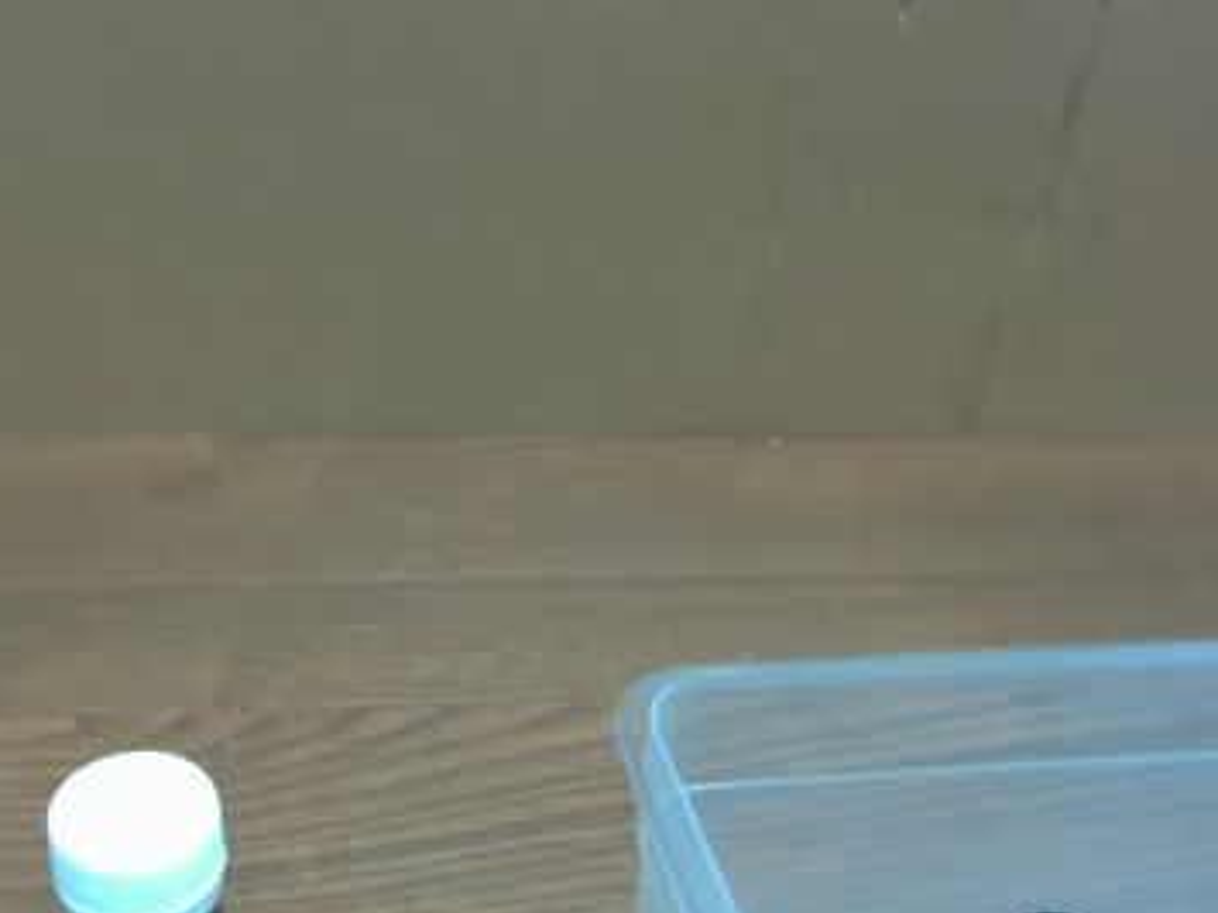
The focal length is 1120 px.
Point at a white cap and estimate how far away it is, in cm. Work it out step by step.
Pixel: (135, 808)
Edges: (54, 860), (224, 839)
Size in the image = √((224 - 54)² + (860 - 839)²) = 171 px
True size ≈ 2.8 cm
Depth = focal length · true size / size in the image = 1120 · 2.8 / 171 = 18.3 cm
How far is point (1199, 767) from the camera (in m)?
0.308
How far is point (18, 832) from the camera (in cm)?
33.9
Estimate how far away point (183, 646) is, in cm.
43.0
